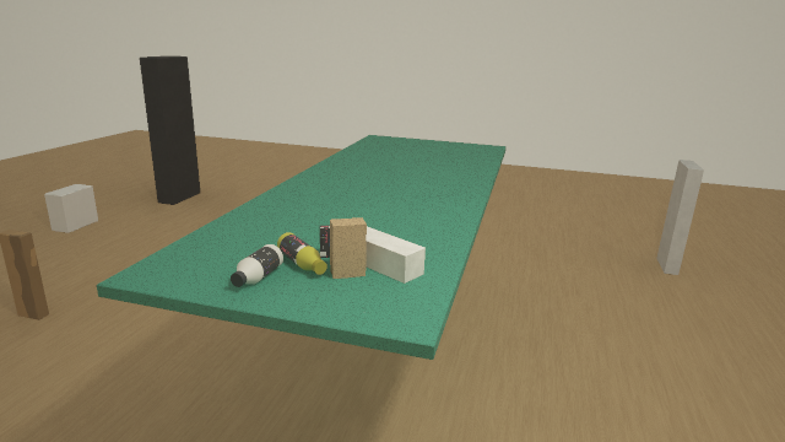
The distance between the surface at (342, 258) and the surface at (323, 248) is 121 millimeters.
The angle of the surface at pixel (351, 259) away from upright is 0°.
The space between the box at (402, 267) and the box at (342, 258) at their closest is 12 millimeters.
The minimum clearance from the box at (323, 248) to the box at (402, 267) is 14 millimeters.
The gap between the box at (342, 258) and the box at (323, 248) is 72 millimeters.
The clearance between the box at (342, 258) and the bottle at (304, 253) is 11 millimeters.
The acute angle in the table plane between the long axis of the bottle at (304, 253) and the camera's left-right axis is 54°.
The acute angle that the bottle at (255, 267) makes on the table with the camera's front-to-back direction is 19°.
